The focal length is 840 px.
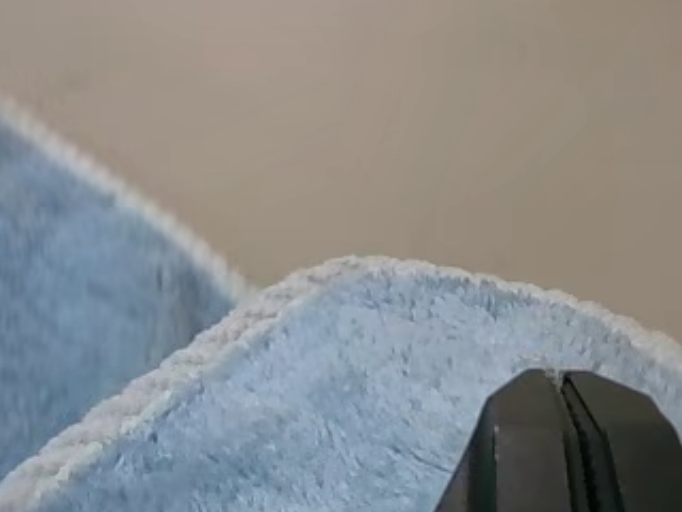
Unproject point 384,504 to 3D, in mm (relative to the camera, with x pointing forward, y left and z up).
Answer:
(99, -5, -30)

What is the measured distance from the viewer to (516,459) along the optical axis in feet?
0.235

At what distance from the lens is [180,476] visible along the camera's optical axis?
11.6 centimetres

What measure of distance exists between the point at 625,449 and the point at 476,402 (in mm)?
34

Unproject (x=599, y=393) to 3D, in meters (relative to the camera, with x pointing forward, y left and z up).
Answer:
(0.083, -0.027, -0.014)

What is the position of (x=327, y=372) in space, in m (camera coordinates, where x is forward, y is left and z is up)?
(0.123, 0.002, -0.017)

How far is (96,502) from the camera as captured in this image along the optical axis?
4.44 inches

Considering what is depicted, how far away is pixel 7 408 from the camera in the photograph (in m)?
0.164

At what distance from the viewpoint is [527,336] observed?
0.113 m

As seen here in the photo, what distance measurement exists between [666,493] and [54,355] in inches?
5.45

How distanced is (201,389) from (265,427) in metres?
0.012

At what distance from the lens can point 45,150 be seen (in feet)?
0.810

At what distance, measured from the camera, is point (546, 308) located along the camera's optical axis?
11.9 cm

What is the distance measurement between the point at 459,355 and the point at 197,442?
0.127ft

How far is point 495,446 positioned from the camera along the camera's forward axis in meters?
0.073

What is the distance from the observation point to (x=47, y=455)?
121 mm
